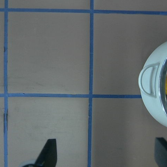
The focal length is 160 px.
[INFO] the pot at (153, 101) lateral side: right
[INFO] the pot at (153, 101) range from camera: 35.4 cm
